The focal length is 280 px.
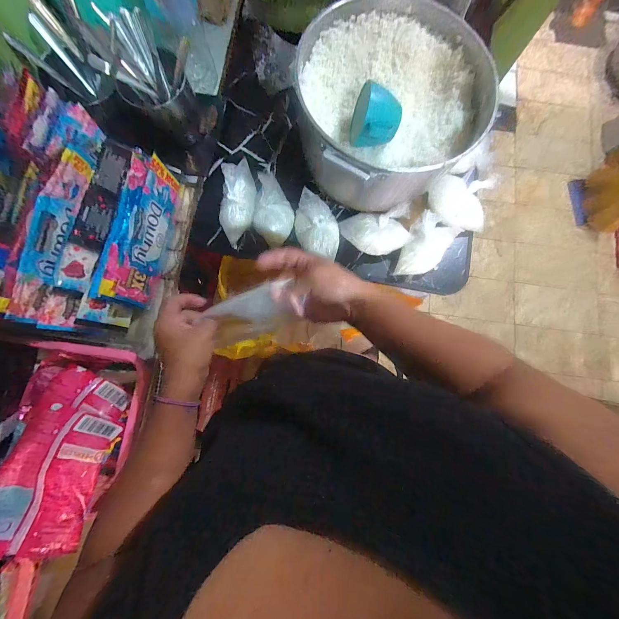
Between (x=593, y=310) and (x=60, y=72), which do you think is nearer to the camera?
(x=60, y=72)

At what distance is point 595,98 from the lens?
4.599 feet

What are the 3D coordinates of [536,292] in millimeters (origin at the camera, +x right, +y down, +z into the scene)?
(1021, -77, 1247)

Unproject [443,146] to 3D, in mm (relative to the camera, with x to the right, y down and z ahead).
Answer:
(228, -278, 472)

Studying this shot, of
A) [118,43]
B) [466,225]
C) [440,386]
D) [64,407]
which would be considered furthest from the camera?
[466,225]

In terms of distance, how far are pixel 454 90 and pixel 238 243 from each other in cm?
46.4

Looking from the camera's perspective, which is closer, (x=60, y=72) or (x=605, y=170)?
(x=60, y=72)

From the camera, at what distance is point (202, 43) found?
0.494 meters

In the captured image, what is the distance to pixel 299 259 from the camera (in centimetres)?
34.7

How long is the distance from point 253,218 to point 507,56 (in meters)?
1.244

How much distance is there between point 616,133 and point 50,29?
210.1cm

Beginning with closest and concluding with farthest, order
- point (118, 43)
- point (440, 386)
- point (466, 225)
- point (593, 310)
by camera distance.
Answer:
1. point (440, 386)
2. point (118, 43)
3. point (466, 225)
4. point (593, 310)

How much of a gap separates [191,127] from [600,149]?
6.189 feet

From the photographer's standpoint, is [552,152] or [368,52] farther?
[552,152]

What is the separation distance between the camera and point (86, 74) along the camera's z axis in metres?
0.456

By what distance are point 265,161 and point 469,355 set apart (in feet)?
1.802

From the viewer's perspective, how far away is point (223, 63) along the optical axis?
0.549 meters

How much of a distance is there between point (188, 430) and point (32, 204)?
34.1cm

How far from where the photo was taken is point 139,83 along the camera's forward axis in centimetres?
45.2

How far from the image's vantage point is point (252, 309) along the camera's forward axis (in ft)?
1.126

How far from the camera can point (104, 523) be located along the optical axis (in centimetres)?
26.1

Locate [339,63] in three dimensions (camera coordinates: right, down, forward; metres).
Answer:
(0.049, -0.411, 0.464)

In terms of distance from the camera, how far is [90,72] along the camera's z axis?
458 millimetres
